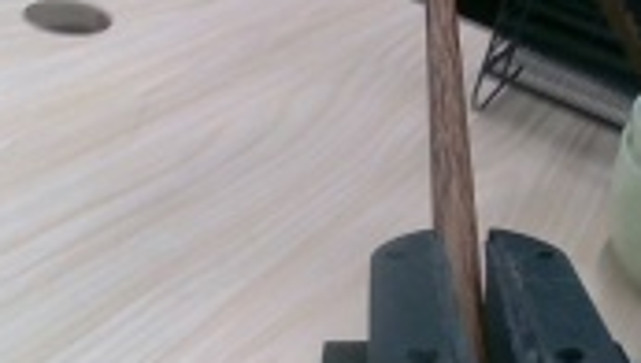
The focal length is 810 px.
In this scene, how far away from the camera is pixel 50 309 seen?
0.299 m

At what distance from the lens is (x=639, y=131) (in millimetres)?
344

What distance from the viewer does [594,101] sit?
0.549m

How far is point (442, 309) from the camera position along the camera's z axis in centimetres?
8.6

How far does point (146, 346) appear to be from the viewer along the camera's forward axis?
0.958 ft

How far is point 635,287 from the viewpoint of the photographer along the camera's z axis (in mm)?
380

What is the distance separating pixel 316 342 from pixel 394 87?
242 mm

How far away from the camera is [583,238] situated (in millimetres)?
410

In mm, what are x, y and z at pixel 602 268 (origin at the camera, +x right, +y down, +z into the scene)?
(141, 43, 389)

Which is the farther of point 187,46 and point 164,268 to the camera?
point 187,46

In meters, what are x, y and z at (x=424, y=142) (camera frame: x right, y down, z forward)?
(0.060, -0.022, 0.462)

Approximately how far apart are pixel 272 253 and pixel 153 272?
0.052 metres

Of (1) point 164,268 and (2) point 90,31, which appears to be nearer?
(1) point 164,268

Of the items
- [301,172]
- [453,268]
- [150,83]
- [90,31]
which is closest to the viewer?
[453,268]

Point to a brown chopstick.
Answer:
[442, 83]

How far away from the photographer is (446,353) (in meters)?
0.078

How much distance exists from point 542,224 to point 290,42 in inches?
8.44

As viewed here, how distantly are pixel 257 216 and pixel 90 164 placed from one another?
0.081 m
